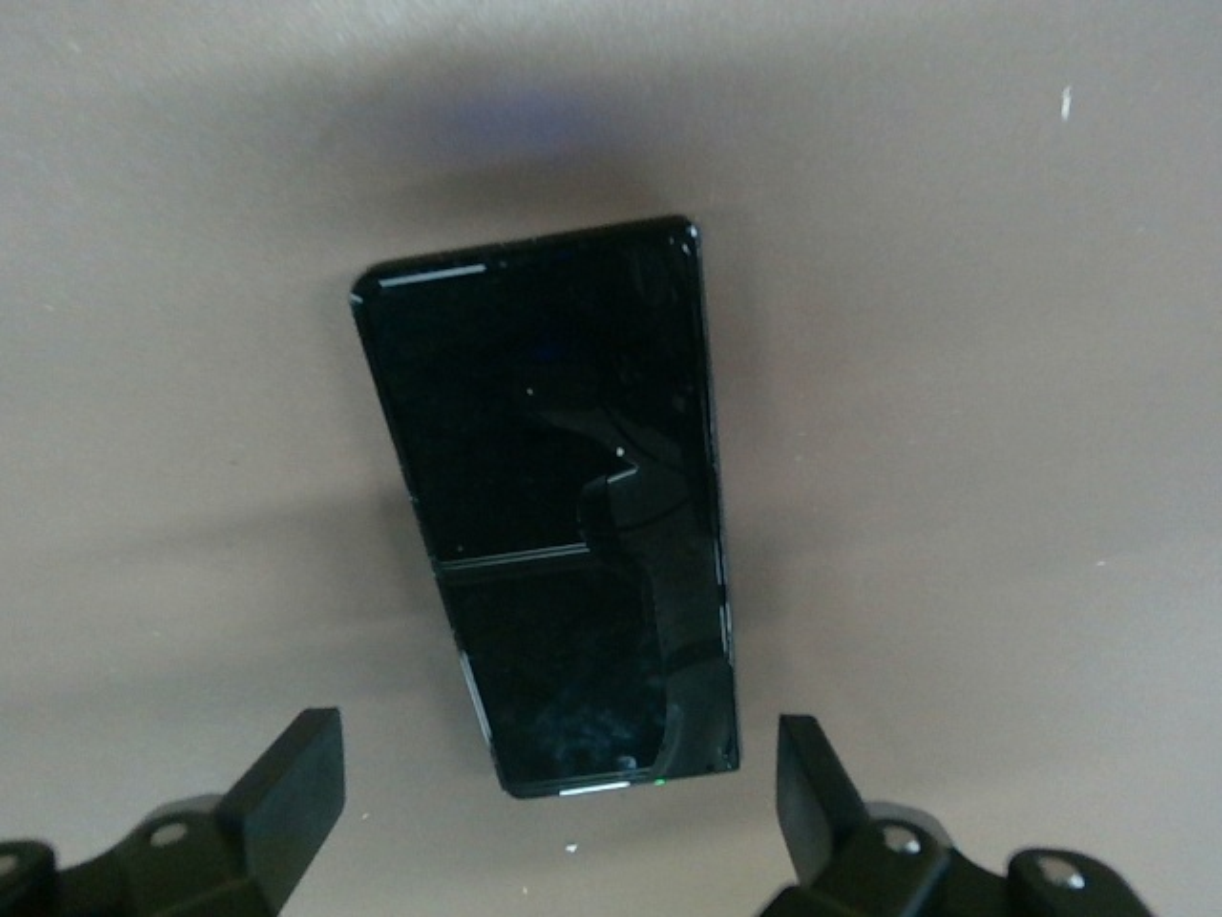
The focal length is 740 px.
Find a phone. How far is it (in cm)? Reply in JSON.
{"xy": [548, 501], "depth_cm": 16.7}
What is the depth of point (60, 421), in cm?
16.5
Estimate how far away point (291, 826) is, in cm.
12.6
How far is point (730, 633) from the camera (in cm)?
19.0
